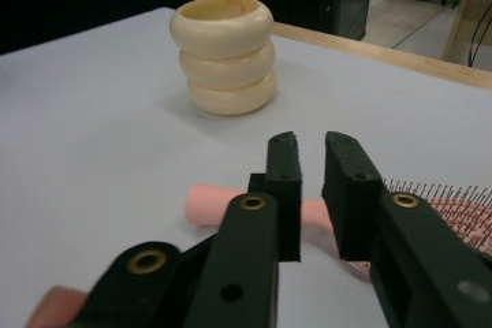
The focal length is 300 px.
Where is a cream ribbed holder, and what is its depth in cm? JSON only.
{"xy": [220, 28], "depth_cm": 26.2}
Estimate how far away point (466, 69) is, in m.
0.435
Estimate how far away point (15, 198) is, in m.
0.248
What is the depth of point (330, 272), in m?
0.195
